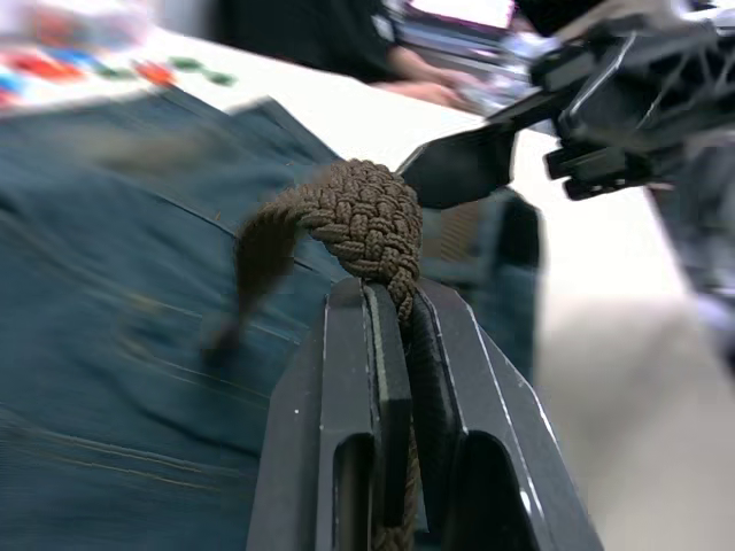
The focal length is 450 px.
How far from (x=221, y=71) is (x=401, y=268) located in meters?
0.644

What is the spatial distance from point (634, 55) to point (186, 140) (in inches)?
13.97

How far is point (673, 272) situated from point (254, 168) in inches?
14.91

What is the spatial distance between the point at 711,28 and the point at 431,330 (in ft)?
0.510

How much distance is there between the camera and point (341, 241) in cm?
8.7

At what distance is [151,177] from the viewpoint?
339mm

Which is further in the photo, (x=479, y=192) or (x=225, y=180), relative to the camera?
(x=225, y=180)

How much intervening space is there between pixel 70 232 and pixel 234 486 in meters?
0.180

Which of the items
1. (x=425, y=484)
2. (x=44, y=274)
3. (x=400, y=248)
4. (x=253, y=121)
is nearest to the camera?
(x=425, y=484)

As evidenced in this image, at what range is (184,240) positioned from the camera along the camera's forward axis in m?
0.287

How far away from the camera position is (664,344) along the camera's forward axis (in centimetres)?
30.0

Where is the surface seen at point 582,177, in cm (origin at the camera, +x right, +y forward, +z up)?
(8.7, 17.5, 3.8)

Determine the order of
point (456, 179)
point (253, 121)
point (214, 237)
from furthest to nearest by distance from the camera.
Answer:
point (253, 121)
point (214, 237)
point (456, 179)

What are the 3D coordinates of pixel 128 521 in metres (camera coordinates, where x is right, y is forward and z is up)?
(-0.082, 0.155, -0.088)

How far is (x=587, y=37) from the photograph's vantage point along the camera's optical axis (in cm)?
16.1

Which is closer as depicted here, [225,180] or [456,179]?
[456,179]

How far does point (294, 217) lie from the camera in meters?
0.094

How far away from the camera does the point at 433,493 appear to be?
0.210 ft

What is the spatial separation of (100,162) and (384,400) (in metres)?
0.370

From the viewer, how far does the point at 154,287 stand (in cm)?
24.8

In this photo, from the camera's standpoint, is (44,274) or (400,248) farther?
(44,274)

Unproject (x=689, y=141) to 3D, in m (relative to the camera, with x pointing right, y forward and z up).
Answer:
(0.114, 0.152, 0.045)

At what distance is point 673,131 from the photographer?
149 millimetres
